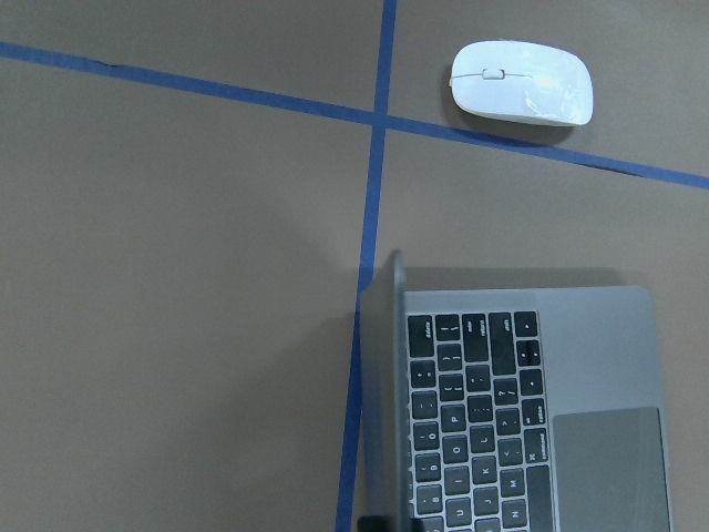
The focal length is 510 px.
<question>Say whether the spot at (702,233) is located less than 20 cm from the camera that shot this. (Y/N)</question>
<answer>N</answer>
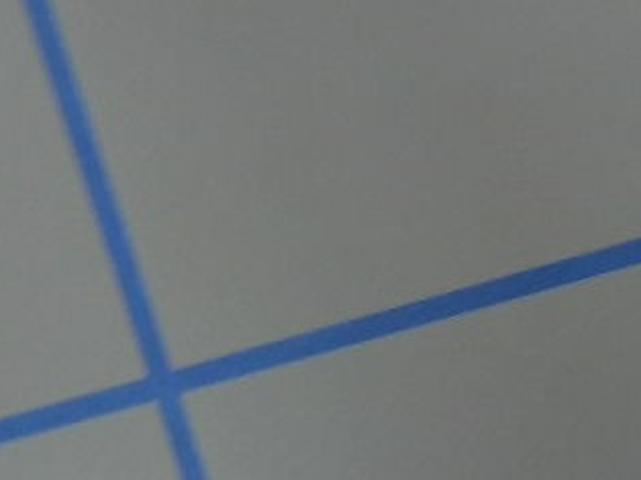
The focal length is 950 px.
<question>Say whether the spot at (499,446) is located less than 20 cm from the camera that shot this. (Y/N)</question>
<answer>N</answer>
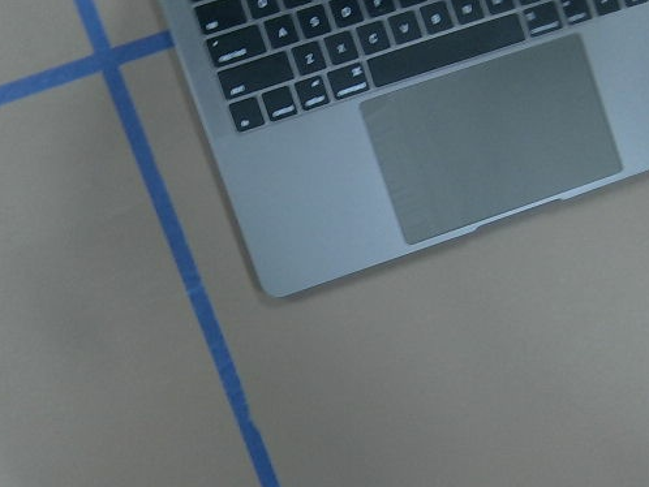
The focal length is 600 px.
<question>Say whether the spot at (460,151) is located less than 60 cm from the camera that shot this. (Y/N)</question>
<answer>Y</answer>
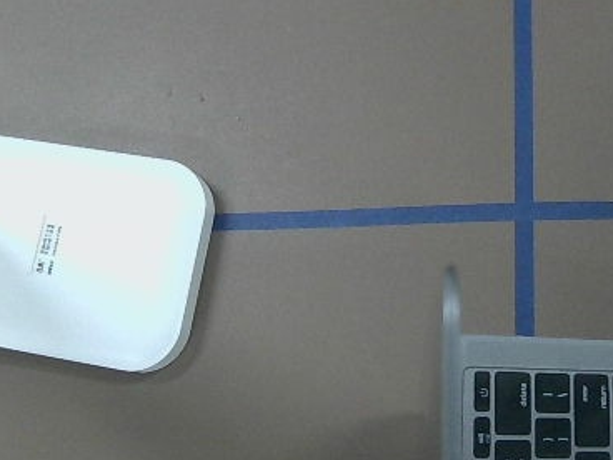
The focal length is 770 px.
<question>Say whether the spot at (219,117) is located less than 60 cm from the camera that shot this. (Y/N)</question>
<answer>Y</answer>
